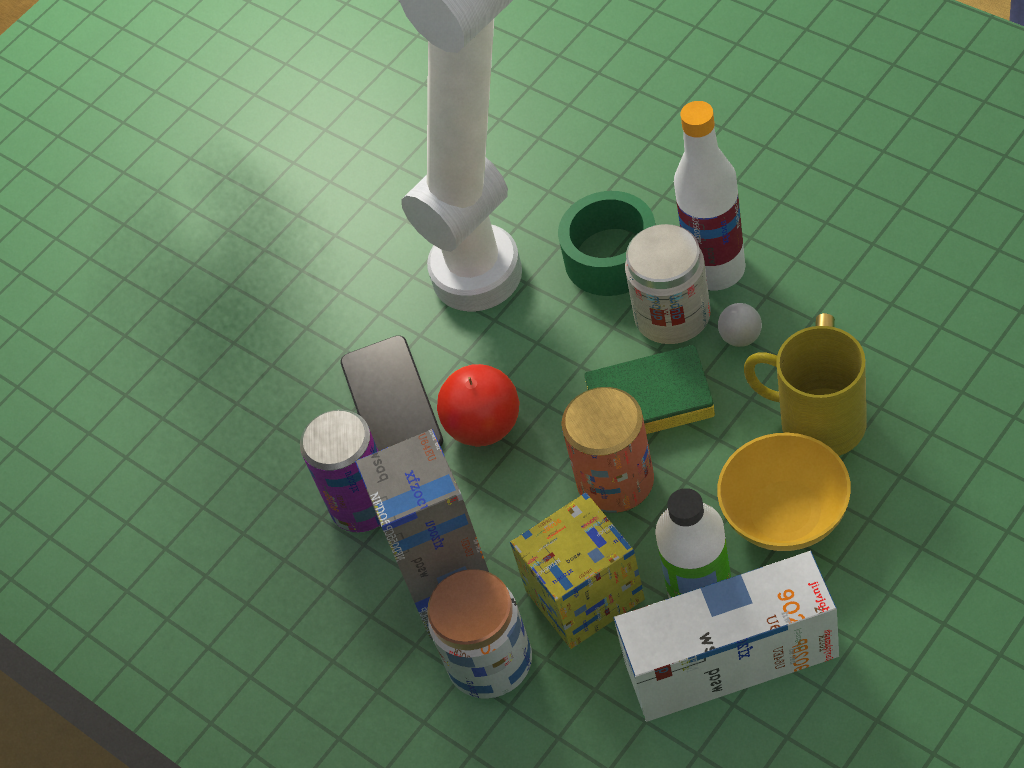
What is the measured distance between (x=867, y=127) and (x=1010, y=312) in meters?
0.280

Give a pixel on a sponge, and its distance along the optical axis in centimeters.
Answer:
[661,387], 183.3 centimeters

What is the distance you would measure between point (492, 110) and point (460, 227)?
0.308 metres

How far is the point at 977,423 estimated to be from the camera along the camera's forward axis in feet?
5.847

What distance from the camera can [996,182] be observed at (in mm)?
1939

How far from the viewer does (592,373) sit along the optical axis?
1855 mm

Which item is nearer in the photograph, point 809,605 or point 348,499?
point 809,605

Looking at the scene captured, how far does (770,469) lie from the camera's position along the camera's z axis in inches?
69.89

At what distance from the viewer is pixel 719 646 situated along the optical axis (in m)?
1.595

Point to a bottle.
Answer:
(709,198)

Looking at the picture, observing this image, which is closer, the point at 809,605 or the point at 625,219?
the point at 809,605

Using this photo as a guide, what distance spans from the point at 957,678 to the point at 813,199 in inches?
21.85

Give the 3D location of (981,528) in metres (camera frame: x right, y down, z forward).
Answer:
(0.424, 0.131, 1.720)

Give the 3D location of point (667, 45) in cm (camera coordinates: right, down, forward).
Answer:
(17.4, -37.8, 212.3)

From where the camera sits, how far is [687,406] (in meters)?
1.815

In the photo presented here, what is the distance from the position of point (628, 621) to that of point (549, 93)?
720 millimetres

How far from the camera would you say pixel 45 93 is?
7.361ft

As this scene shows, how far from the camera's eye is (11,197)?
2156 millimetres

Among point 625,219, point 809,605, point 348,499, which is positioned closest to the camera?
point 809,605
